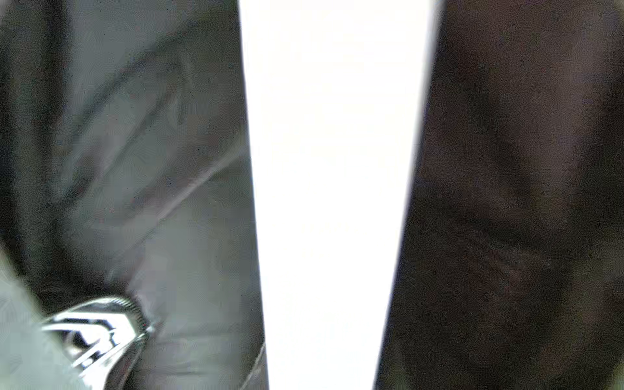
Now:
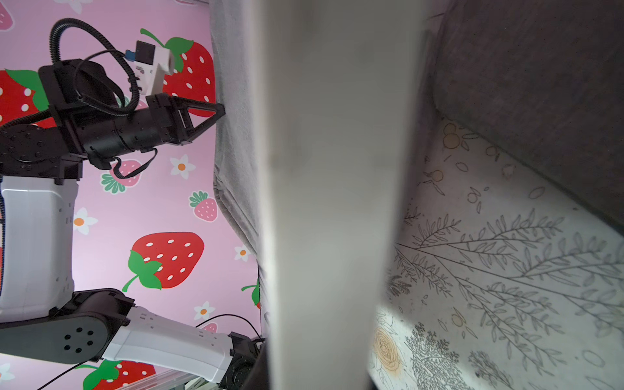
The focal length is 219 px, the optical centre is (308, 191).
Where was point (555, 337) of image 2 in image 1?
out of view
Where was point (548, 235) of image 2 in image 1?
out of view
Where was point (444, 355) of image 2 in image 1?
out of view
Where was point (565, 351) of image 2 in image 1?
out of view
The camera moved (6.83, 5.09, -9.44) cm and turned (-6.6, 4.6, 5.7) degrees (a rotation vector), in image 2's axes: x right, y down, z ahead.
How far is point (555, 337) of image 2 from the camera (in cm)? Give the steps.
Same point in image 1: out of view, so can't triangulate
Estimated depth ≈ 11.1 cm
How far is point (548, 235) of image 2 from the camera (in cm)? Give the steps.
Same point in image 1: out of view, so can't triangulate
Estimated depth ≈ 11.0 cm
